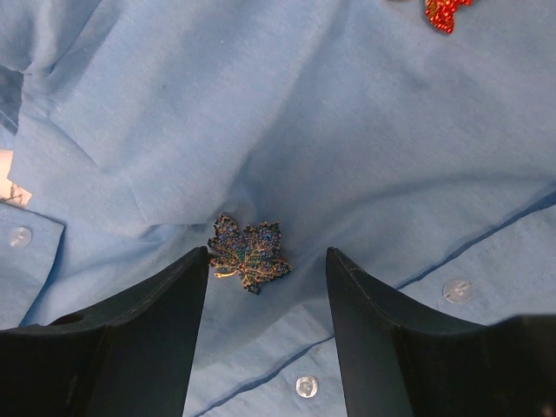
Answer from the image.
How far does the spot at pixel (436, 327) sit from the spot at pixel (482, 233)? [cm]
Best guess: 8.5 centimeters.
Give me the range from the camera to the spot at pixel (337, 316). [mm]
About 120 millimeters from the camera.
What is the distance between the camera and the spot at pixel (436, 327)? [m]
Looks like 0.065 meters.
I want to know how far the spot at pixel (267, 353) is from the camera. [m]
The camera is 0.172 meters from the spot at pixel (267, 353).
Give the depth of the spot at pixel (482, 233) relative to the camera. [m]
Roughly 0.132 meters.
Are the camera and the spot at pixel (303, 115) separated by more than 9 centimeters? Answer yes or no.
Yes
